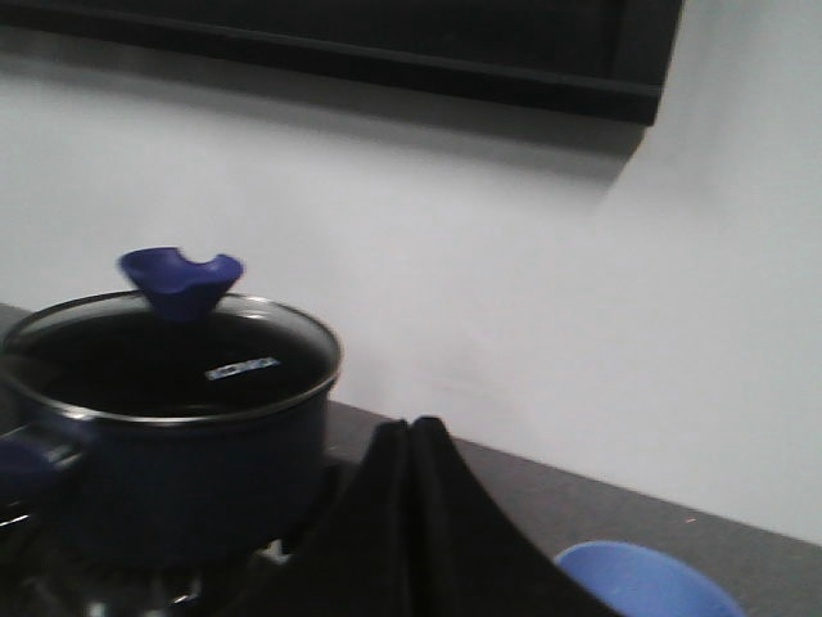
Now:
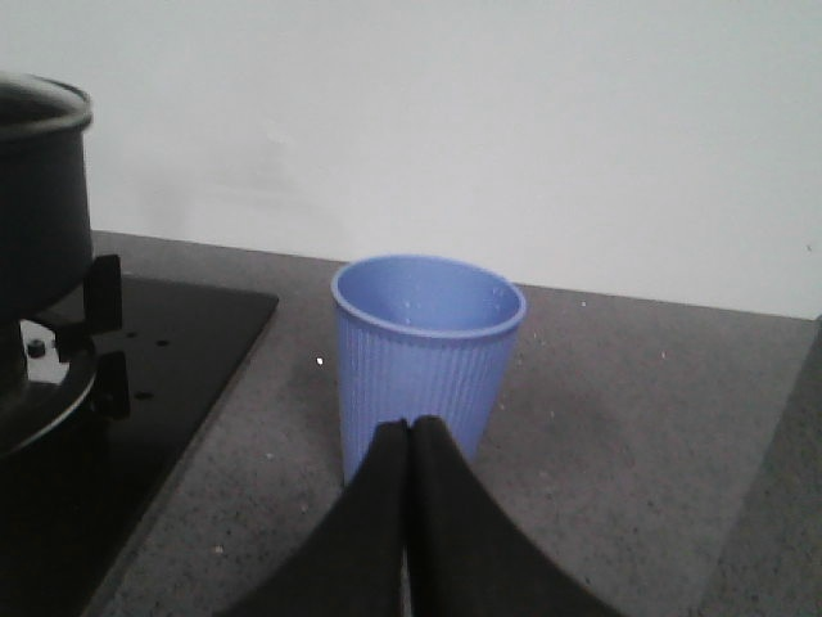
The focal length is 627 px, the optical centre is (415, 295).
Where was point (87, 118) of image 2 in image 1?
[336, 376]
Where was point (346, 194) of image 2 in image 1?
[533, 397]
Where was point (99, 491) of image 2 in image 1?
out of view
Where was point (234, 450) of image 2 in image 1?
out of view
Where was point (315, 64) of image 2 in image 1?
[521, 279]
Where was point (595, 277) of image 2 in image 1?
[800, 526]
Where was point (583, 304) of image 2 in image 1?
[786, 564]
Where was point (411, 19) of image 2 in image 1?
[620, 250]
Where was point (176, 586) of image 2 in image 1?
out of view
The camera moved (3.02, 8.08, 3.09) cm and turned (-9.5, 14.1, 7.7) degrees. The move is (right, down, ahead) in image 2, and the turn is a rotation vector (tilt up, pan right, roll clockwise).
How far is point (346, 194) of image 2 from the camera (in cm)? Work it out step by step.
Same point in image 1: (533, 397)
Lens distortion: small
Corrected for the turn = (533, 397) rotated by (9.5, -14.1, -7.7) degrees = (382, 285)
Shift in y = 285 - 194 = 91 px
Pixels from centre = 285 - 295 = -10 px
Depth = (focal length · move down - pixels from centre · move ahead) / shift = (627 · 8.08 - (-10) · 3.09) / 91 = (5066.16 - (-30.9)) / 91 = 5097.06 / 91 = 56.0 cm
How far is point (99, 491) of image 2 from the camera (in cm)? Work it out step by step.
Same point in image 1: out of view, so can't triangulate
Estimated depth ≈ 27.6 cm
